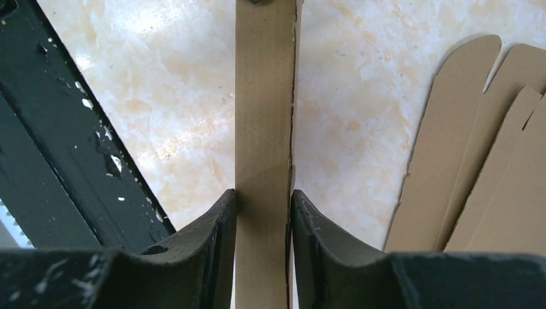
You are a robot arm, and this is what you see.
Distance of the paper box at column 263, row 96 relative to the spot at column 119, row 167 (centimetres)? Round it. It's about 20 centimeters.
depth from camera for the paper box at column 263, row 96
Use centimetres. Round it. Around 14 centimeters.
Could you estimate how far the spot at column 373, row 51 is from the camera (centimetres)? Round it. Roughly 28 centimeters from the viewpoint.
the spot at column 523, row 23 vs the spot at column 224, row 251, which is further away The spot at column 523, row 23.
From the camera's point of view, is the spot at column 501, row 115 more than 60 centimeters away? no
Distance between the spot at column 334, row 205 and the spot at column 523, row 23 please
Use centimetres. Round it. 27 centimeters or so.
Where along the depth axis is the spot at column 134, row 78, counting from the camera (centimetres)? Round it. Somewhere near 26 centimeters.
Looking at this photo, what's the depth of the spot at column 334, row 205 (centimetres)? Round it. It's 29 centimeters away.
